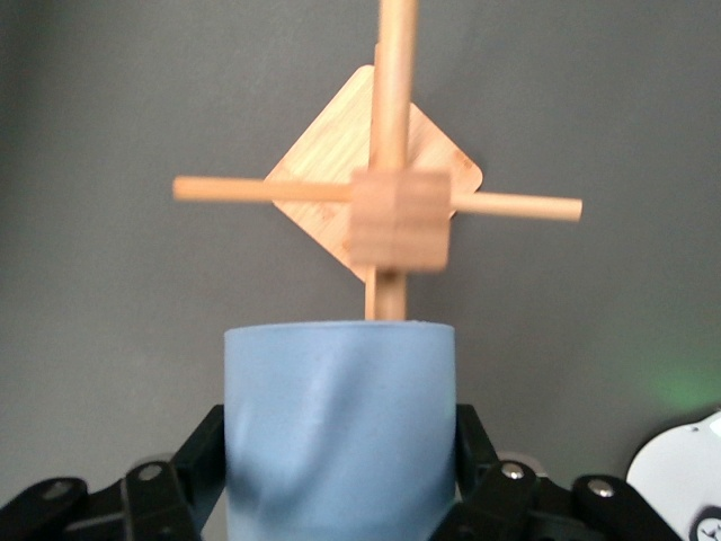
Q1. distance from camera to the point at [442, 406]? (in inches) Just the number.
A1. 4.8

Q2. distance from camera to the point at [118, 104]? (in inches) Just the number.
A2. 16.6

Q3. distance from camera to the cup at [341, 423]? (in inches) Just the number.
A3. 4.2

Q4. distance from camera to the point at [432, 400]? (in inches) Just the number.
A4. 4.7

